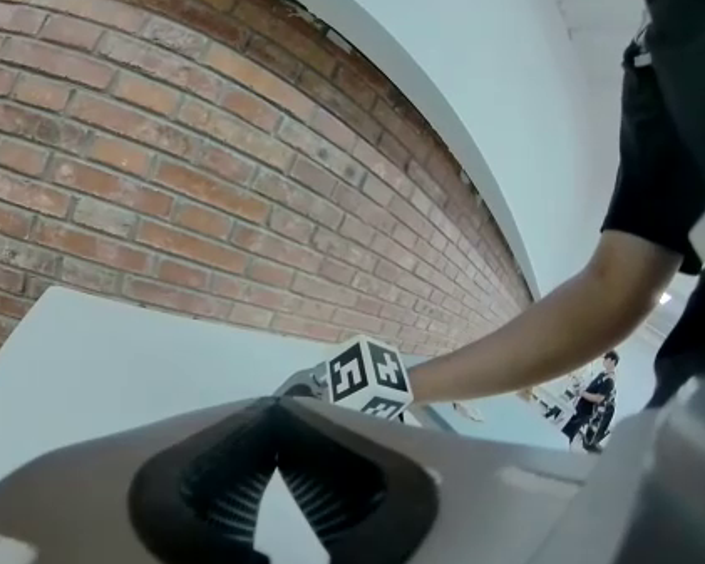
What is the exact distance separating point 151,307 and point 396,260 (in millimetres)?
677

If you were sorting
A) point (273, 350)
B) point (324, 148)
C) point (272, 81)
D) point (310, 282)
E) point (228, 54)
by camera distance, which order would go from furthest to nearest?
point (310, 282) → point (273, 350) → point (324, 148) → point (272, 81) → point (228, 54)

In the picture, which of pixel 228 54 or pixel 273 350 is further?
pixel 273 350

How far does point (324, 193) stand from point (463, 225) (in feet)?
2.099

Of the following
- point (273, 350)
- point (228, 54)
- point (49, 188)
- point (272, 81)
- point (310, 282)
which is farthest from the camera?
point (310, 282)

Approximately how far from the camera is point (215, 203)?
410mm

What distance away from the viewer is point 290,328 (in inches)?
25.64

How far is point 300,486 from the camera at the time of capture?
8.7 centimetres

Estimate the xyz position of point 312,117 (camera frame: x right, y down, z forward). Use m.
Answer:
(-0.067, -0.340, 0.464)

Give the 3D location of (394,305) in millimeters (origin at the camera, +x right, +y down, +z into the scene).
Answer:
(145, 80, 890)

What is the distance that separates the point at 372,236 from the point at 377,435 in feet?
2.128

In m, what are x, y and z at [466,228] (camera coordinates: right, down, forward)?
(0.451, -0.205, 0.994)

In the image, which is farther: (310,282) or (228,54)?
(310,282)

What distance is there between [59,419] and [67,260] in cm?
31.0

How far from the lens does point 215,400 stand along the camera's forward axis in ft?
1.033

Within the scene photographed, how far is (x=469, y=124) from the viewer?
1.852ft

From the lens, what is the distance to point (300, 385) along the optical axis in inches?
12.71

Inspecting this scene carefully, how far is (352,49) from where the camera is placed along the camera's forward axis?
45.0 cm

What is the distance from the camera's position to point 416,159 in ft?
2.255

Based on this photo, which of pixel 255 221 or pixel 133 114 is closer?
pixel 133 114

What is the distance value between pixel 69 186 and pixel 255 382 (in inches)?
19.09

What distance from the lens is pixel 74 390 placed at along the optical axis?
6.46 inches

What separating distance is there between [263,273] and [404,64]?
53.4 cm
